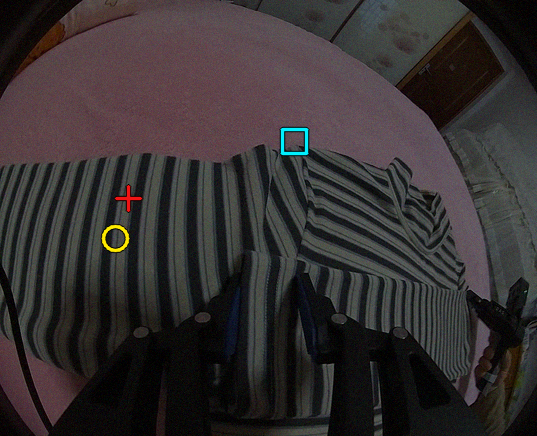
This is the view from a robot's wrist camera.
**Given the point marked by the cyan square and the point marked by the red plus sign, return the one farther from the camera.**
the point marked by the cyan square

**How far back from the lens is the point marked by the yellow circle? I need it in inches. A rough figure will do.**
4 inches

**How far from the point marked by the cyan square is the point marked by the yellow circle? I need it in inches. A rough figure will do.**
7 inches

